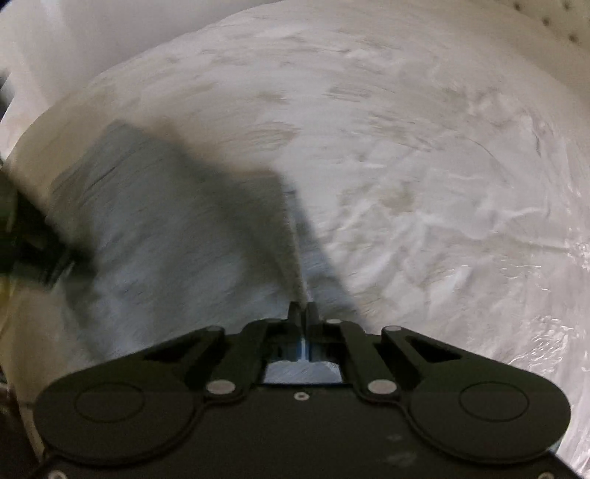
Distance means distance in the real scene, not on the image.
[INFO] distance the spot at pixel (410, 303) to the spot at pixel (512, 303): 8.5 cm
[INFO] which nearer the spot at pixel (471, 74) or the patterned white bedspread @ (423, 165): the patterned white bedspread @ (423, 165)
